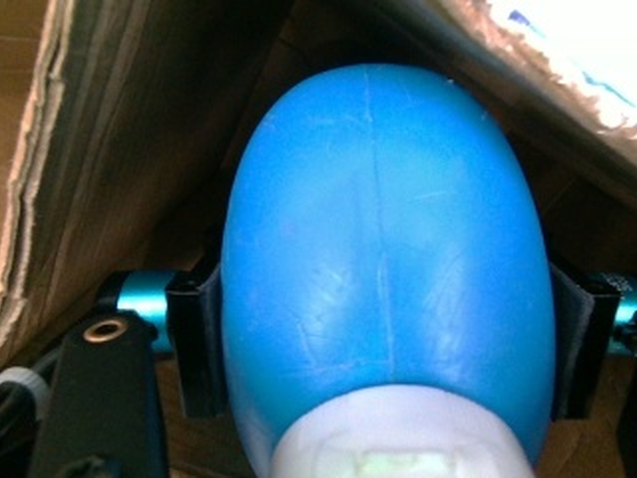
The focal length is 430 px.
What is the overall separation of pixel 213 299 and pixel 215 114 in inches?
3.74

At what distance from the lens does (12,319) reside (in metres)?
0.072

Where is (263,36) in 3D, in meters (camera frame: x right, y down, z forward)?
(-0.021, -0.079, 0.170)

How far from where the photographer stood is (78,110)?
0.203ft

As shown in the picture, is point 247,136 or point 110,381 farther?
point 247,136

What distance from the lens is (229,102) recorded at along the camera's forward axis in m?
0.170

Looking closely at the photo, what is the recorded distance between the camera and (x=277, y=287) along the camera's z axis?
2.85 inches

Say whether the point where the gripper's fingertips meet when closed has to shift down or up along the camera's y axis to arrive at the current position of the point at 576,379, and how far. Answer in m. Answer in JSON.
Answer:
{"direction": "down", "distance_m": 0.019}

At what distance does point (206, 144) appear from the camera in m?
0.165

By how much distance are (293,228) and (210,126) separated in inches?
3.85

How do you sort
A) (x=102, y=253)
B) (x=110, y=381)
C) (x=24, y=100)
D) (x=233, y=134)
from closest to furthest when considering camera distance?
1. (x=110, y=381)
2. (x=102, y=253)
3. (x=24, y=100)
4. (x=233, y=134)

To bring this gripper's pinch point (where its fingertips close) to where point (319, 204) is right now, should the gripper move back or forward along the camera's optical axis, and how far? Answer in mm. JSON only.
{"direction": "back", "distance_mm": 38}

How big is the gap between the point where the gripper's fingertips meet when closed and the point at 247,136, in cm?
13.1

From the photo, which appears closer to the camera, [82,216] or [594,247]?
[82,216]

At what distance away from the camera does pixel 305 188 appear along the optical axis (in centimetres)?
7.6

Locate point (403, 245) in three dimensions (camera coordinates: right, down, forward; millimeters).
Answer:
(14, 1, 70)

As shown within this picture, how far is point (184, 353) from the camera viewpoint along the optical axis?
8.1 centimetres

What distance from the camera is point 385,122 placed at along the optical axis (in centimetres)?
7.9

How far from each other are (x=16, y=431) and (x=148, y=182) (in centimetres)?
6.6

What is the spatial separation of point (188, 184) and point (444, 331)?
0.130 meters

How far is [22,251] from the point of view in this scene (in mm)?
65

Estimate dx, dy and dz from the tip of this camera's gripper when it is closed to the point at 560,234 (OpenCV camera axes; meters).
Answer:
(0.112, -0.010, 0.105)

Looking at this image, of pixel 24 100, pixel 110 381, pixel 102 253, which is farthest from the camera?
pixel 24 100

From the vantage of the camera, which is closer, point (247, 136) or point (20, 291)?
point (20, 291)

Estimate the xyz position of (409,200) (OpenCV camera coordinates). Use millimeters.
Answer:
(15, -7, 73)

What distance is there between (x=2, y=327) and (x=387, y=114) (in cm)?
7.5
